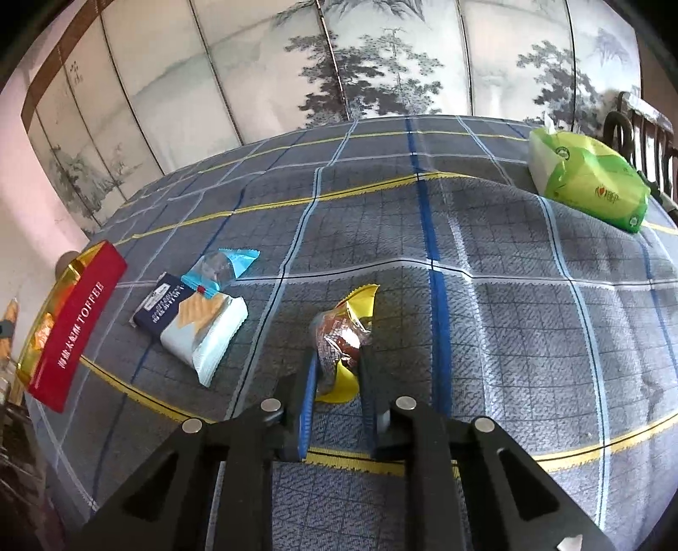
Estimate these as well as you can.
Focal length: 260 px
I'd like the distance from the camera to the small yellow-ended candy at x=341, y=339. Give it in m. Answer in JSON. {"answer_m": 0.110}
How far is the blue biscuit pack at x=191, y=322 from me, looking through this camera? Give it in m. Answer in JSON. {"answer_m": 0.153}
What distance is pixel x=408, y=265 from the camera at? Give it in m. Answer in JSON. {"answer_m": 0.162}
Which is at less depth: pixel x=317, y=359 or pixel x=530, y=288? Answer in JSON. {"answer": "pixel x=317, y=359"}
Which one is less deep in the scene, the plaid tablecloth at x=509, y=318 or pixel x=130, y=243? Answer in JSON. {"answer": "plaid tablecloth at x=509, y=318"}
need distance the small yellow-ended candy at x=341, y=339 to pixel x=393, y=435
Give it in m. Answer in JSON. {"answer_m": 0.051}
camera to pixel x=493, y=293 distance pls
Give it in m. Answer in JSON. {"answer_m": 0.134}
How far are pixel x=530, y=288 and pixel x=531, y=339 from each other? Give it in m. Answer in JSON. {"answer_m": 0.036}
